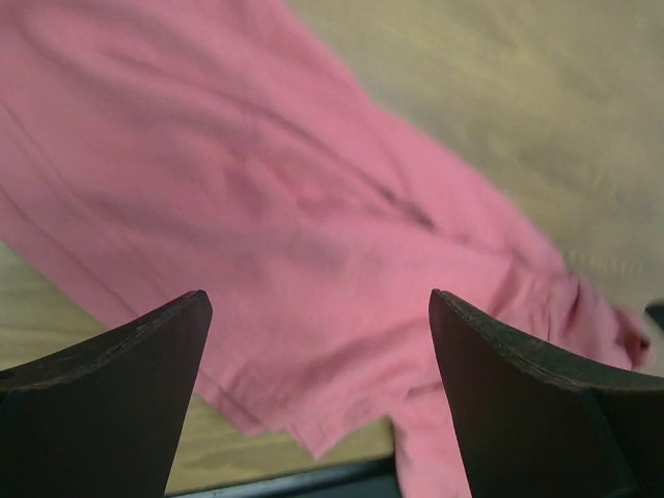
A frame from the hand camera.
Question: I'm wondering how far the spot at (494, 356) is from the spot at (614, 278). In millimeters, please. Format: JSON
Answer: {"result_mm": 424}

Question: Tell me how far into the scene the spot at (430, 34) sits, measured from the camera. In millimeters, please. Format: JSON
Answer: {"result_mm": 240}

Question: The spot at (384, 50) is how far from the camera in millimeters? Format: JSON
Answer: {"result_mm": 228}

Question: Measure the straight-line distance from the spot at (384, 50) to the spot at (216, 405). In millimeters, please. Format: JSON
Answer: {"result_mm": 222}

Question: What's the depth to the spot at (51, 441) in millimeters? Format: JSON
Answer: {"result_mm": 68}

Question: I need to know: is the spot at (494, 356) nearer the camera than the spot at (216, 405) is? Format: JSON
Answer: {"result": true}

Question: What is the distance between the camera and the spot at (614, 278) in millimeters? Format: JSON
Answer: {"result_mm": 428}

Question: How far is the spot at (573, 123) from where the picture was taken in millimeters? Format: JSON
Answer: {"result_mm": 331}

